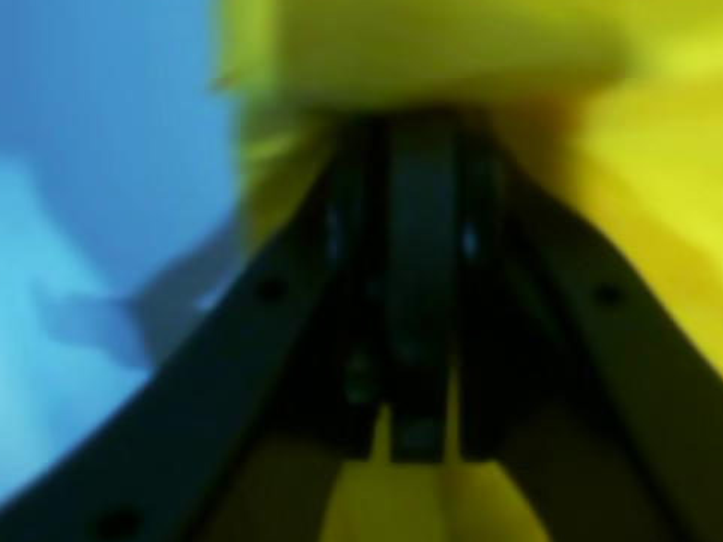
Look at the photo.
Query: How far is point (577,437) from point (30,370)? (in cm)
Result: 15.3 centimetres
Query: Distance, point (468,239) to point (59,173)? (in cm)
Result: 10.7 centimetres
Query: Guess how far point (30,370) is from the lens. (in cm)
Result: 19.6 centimetres
